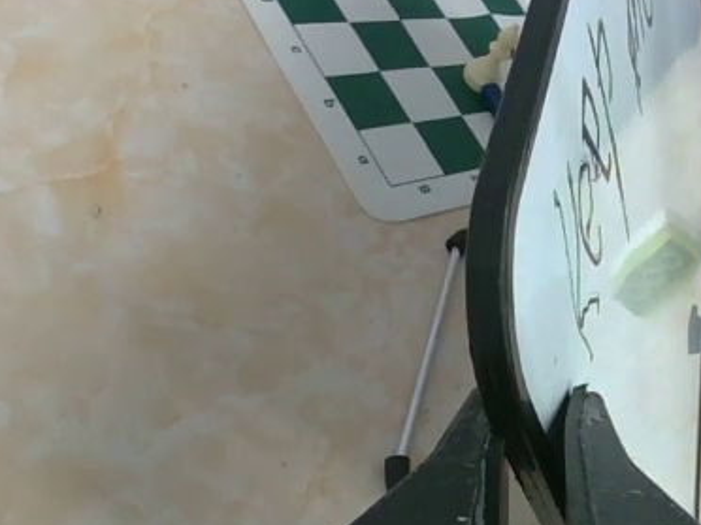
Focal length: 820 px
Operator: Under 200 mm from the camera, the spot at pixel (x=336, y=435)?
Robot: No.
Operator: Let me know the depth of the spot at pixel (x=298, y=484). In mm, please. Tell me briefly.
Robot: 327 mm from the camera.
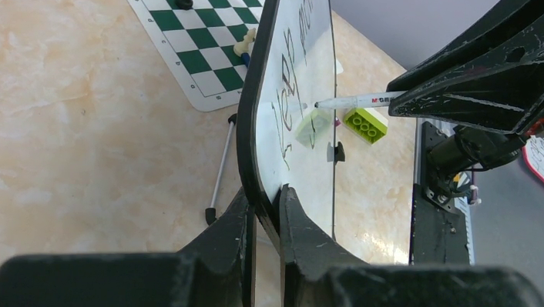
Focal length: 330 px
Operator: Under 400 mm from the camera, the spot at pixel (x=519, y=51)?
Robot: Yes.
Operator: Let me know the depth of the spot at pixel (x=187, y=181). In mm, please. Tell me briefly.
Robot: 349 mm from the camera.
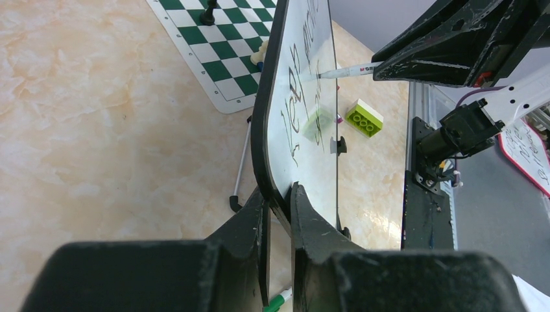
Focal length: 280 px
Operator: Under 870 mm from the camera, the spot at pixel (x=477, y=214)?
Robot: Yes.
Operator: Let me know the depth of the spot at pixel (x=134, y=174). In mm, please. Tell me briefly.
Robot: 304 mm from the camera.
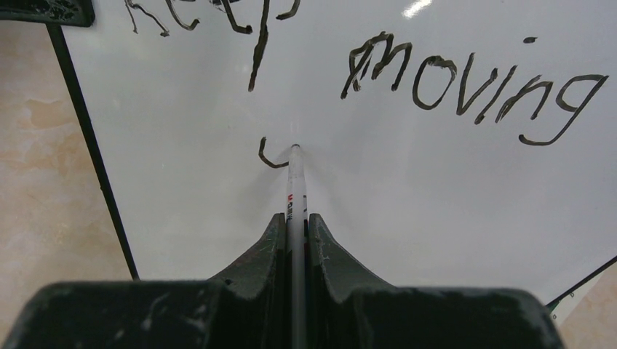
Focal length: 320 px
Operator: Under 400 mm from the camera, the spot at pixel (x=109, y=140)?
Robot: Yes.
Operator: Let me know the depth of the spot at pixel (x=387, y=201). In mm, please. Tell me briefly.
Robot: 215 mm from the camera.
